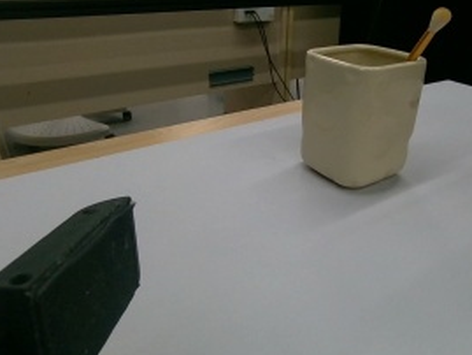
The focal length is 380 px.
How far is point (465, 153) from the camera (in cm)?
41.0
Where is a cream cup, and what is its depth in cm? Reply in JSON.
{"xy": [358, 113], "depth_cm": 29.6}
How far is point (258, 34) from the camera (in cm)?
154.8
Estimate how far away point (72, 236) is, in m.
0.077
